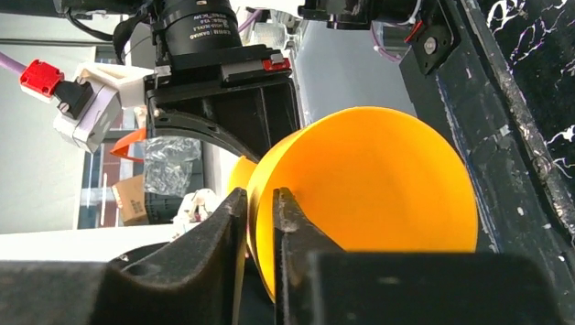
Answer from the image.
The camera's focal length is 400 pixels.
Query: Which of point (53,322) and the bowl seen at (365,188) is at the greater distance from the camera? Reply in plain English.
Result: Looks like the bowl seen at (365,188).
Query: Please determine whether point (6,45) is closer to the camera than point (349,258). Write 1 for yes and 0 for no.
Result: 0
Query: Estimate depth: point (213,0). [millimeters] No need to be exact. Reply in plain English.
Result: I'd estimate 277 mm.
